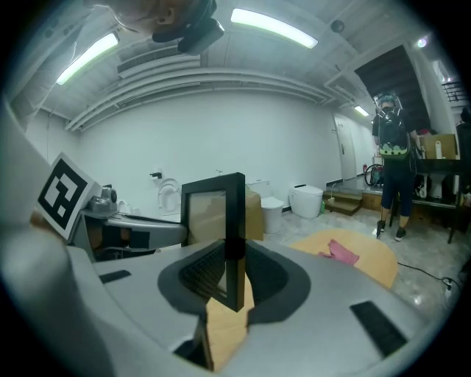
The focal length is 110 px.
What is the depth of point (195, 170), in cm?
163.7
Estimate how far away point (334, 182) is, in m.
2.243
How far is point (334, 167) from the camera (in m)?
2.238
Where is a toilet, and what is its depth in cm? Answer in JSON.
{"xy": [272, 206], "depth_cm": 130.8}
